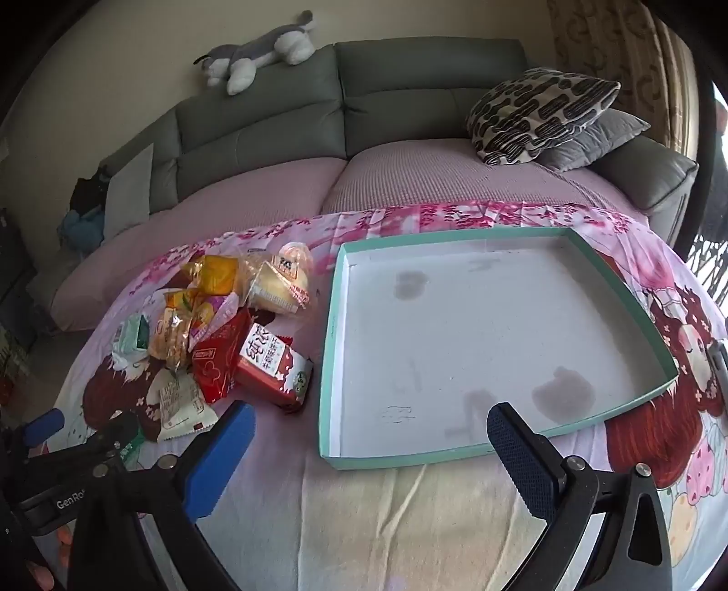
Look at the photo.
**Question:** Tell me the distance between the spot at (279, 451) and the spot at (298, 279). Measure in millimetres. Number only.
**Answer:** 160

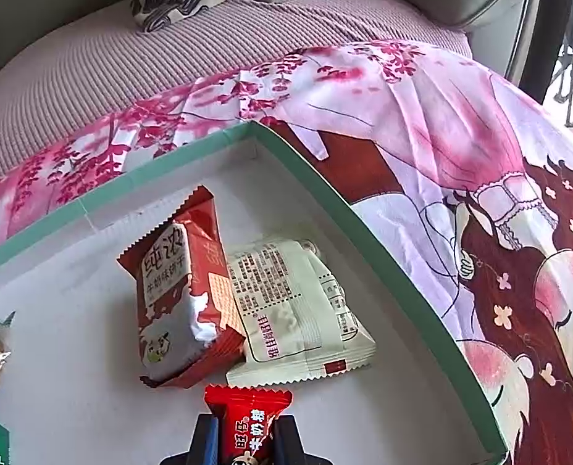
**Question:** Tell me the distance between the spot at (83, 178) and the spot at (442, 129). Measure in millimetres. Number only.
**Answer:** 276

